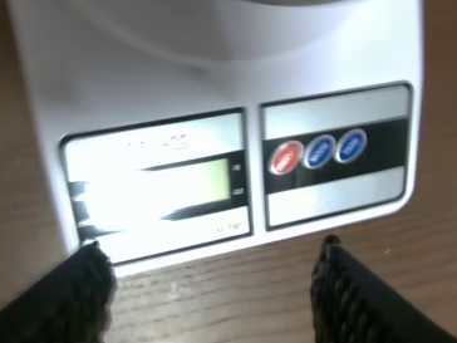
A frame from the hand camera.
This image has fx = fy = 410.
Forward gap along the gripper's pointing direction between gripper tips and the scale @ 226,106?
About 68 millimeters.

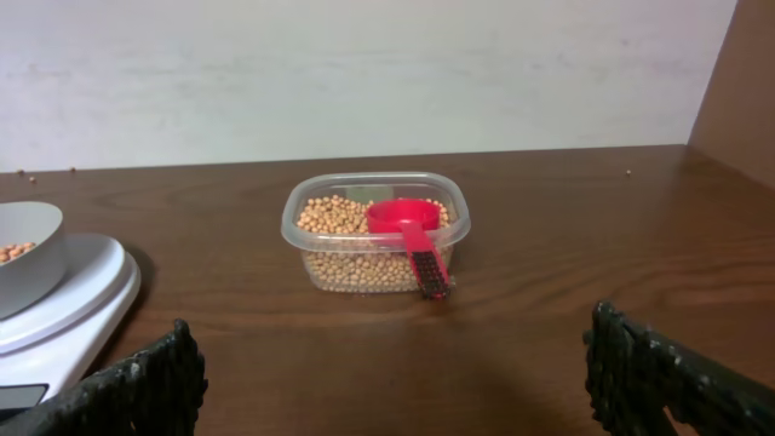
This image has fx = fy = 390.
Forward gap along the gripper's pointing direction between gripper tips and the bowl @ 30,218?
About 230 millimeters.

